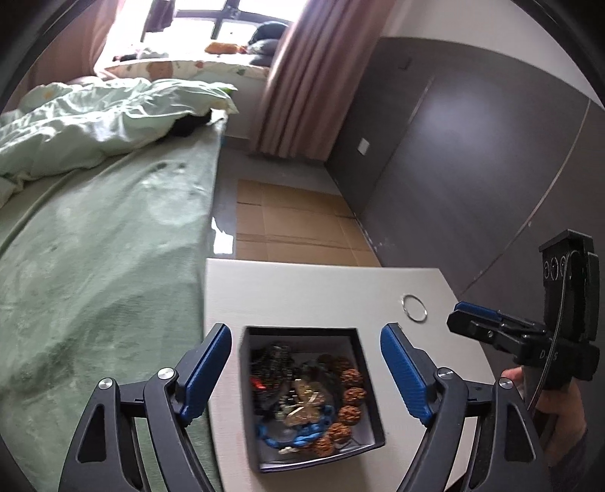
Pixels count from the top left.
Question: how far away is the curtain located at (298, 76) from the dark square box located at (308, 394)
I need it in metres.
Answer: 1.561 m

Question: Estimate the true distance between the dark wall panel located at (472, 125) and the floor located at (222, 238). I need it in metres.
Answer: 1.116 m

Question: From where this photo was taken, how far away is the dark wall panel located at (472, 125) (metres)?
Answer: 0.595 m

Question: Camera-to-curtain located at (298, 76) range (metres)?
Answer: 1.094 m

